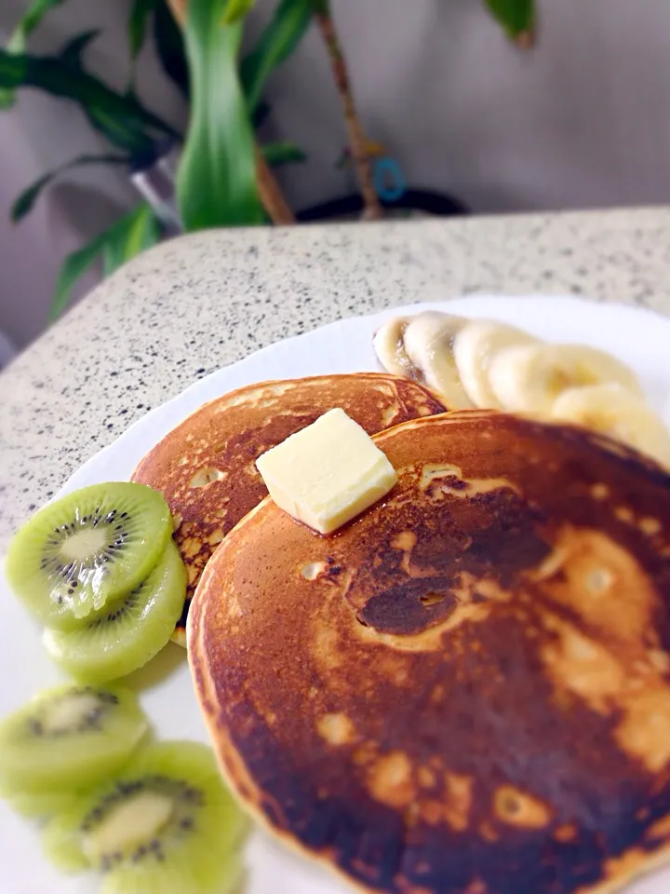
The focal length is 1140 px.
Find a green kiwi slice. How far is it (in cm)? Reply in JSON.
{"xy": [87, 550], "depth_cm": 32.9}
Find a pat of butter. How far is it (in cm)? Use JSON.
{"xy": [327, 472], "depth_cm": 30.0}
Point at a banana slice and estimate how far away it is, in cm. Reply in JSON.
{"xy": [552, 375], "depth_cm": 27.8}
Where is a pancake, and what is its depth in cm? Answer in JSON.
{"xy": [249, 431], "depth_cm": 35.9}
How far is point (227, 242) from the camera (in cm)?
51.5
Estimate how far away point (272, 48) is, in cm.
53.4
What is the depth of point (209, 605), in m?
0.31
